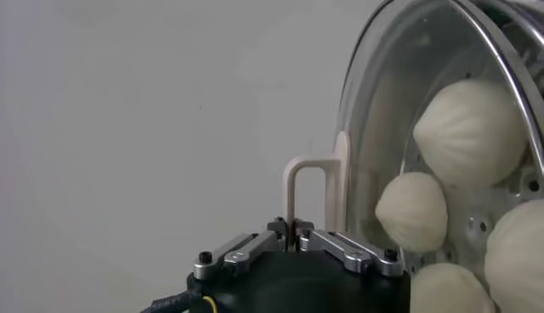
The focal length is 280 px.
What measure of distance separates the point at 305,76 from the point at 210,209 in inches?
12.47

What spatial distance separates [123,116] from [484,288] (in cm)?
57.0

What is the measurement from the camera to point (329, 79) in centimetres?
54.2

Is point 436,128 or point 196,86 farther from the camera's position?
point 196,86

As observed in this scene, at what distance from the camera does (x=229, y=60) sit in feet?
1.754

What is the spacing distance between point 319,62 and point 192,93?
251mm

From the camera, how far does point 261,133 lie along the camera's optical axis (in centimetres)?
54.0

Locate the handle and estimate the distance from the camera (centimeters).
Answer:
(306, 182), 54.5 centimeters

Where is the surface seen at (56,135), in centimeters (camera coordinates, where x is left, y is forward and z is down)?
(40.5, 51.3, -4.4)

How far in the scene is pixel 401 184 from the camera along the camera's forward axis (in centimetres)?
27.3

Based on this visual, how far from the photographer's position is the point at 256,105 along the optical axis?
0.539 m

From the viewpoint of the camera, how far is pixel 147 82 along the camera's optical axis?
0.524m

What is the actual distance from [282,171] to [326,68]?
217 mm

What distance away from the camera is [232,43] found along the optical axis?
53.4 cm

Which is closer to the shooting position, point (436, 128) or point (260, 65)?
point (436, 128)

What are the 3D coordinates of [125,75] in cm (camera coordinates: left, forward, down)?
(28.0, 52.0, -15.7)

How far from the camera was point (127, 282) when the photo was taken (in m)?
0.534

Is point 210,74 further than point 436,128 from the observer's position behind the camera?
Yes
